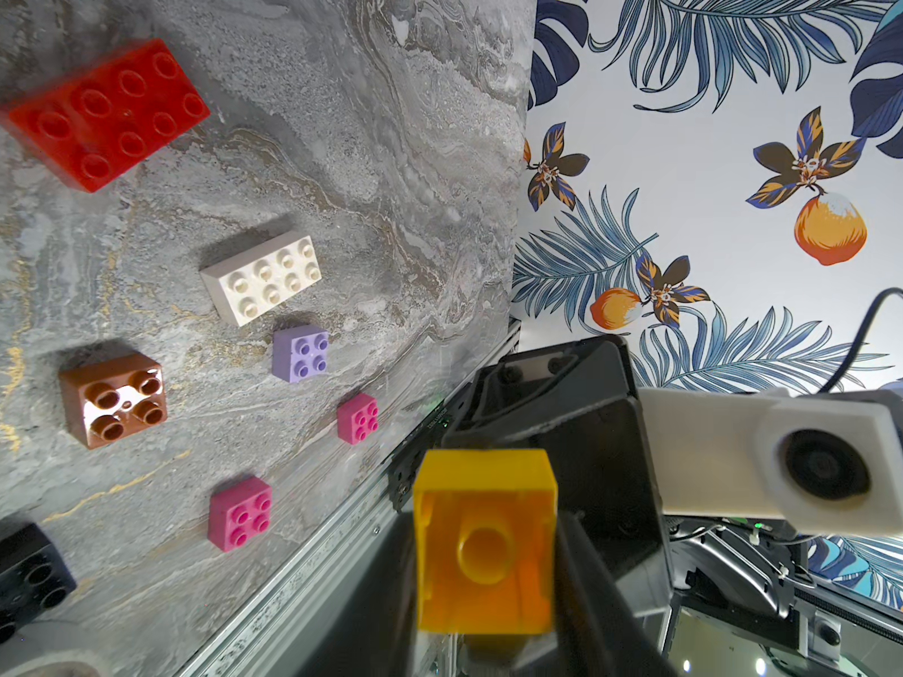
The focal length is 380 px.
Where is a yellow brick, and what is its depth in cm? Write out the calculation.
Pixel: (483, 495)
Opposite edges: (416, 541), (553, 541)
Apparent size = 553 - 416 = 137 px
Real size ≈ 3.1 cm
Depth = focal length · real size / apparent size = 380 · 3.1 / 137 = 8.6 cm
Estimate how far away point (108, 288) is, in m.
0.183
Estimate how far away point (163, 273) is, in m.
0.201
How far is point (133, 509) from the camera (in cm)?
21.6
